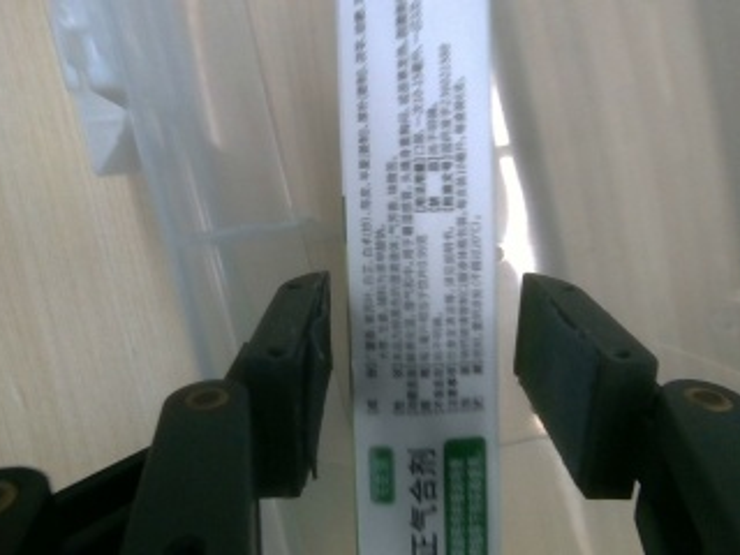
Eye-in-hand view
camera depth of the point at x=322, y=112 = 0.184m
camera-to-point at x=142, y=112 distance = 0.187m
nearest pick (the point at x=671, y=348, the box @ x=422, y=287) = The box @ x=422, y=287
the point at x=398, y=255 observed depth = 0.089m
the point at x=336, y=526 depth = 0.205m
